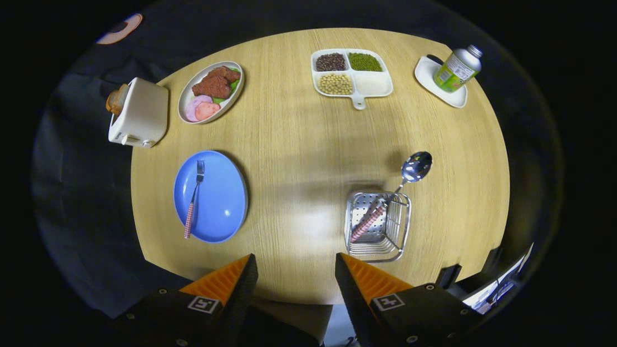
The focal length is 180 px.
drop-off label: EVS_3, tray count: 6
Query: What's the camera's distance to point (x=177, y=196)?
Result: 0.338 m
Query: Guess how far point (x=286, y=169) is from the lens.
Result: 0.321 m
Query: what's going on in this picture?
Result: a gripper is over a wooden table set with dishes, food, utensils, a small metal basket and a few other kitchen items.
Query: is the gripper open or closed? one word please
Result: open
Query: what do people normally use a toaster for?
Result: toasting bread
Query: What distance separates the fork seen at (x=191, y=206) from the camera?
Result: 0.322 m
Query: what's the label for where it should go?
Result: it should go to EVS_3.
